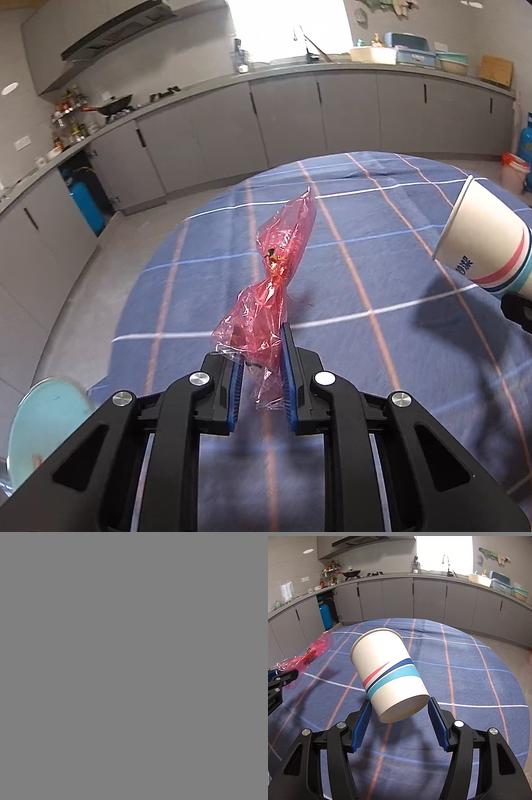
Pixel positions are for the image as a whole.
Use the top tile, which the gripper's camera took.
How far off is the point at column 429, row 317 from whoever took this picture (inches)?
Looks like 6.9in.
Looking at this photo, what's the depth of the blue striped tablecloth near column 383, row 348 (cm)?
That's 16.7cm.
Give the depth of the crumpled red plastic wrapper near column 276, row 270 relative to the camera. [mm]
Depth: 142mm.
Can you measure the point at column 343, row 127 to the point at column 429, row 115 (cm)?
That's roughly 74.9cm.
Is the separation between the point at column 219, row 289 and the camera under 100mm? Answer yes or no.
no
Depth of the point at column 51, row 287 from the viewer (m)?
Roughly 1.036m from the viewpoint.
